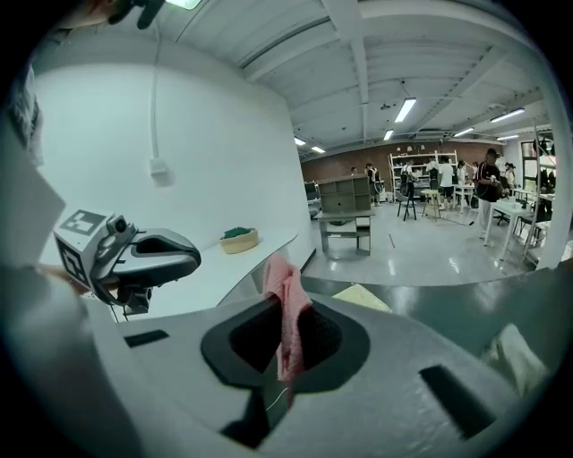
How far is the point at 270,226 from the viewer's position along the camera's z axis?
144.7cm

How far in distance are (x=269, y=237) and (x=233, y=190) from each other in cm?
53.9

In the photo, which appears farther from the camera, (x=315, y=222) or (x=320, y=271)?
(x=315, y=222)

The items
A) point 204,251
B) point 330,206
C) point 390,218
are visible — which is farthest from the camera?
point 390,218

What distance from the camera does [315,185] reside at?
4.157 m

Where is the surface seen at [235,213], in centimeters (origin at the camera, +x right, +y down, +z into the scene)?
(-43.6, -9.6, 106.0)

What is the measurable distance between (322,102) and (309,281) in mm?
3116

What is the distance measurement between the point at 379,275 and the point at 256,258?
179.2 centimetres

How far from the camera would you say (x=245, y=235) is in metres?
0.688

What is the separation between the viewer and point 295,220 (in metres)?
1.928

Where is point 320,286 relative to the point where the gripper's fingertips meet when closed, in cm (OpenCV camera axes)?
(34.1, 59.2, 120.5)

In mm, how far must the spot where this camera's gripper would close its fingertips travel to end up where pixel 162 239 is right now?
156

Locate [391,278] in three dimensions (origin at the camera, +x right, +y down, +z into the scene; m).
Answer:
(1.371, 0.712, 1.455)

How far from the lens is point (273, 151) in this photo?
1.516 metres

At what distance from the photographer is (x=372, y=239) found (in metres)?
2.519

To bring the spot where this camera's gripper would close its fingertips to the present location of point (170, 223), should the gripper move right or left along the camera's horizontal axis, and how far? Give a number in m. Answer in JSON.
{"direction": "left", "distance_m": 0.686}

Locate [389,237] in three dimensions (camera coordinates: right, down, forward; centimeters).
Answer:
(207.6, 25.9, 238.7)

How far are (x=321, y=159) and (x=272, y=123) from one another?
14.479ft

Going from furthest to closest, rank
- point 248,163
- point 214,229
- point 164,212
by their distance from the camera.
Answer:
point 248,163
point 214,229
point 164,212

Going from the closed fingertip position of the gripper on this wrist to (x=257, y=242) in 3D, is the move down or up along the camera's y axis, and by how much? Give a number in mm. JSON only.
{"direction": "down", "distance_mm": 50}

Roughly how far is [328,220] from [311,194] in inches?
85.92

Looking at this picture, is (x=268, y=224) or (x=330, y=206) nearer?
(x=268, y=224)

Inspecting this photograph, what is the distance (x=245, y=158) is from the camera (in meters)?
1.153

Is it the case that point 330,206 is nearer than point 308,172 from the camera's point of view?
Yes

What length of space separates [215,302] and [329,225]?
145.65 inches

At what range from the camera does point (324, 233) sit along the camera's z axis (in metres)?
2.512

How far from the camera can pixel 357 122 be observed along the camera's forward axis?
3030 mm
